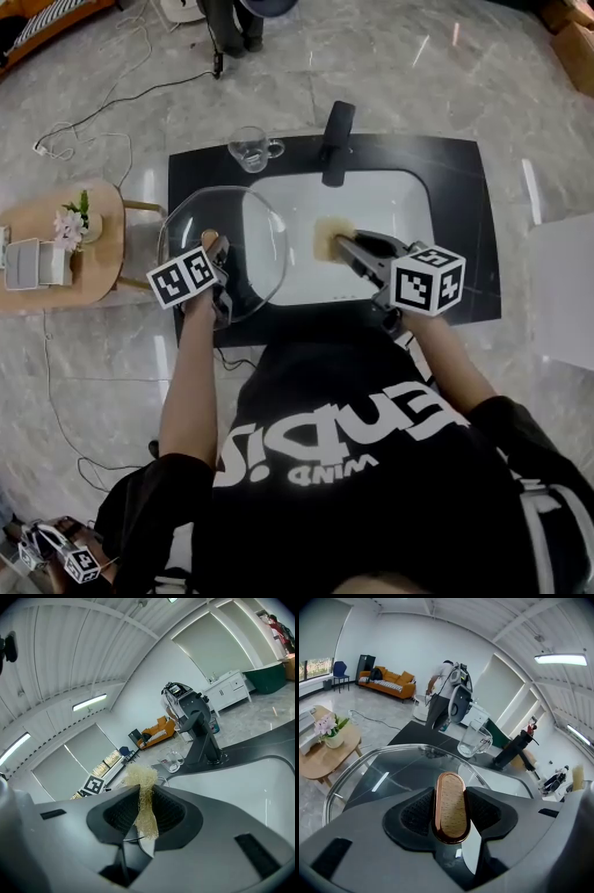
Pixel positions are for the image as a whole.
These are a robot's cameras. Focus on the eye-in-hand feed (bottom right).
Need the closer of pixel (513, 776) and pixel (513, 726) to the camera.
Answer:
Pixel (513, 776).
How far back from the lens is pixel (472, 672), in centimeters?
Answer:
Approx. 206 cm.
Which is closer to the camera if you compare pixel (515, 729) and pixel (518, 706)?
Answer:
Pixel (518, 706).
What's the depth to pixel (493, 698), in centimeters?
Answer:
Approx. 253 cm.
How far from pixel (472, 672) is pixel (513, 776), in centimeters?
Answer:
Approx. 290 cm.
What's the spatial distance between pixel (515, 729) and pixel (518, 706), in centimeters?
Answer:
Approx. 102 cm.
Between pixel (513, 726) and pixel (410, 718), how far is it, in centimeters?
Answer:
Approx. 384 cm.
